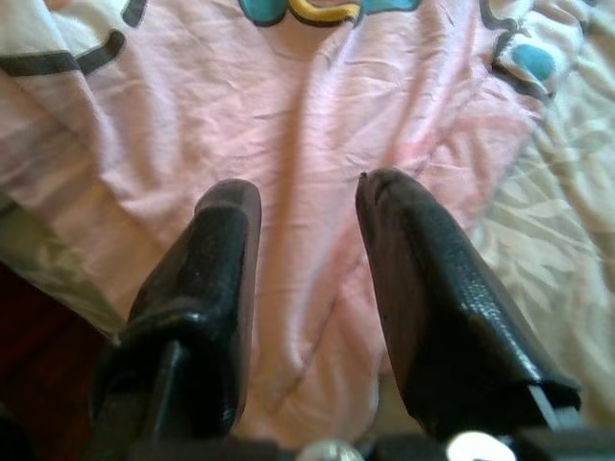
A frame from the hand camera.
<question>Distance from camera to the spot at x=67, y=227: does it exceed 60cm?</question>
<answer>No.</answer>
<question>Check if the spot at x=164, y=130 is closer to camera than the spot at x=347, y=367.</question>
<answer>No.</answer>
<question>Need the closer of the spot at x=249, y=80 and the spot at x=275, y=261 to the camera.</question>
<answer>The spot at x=275, y=261.</answer>
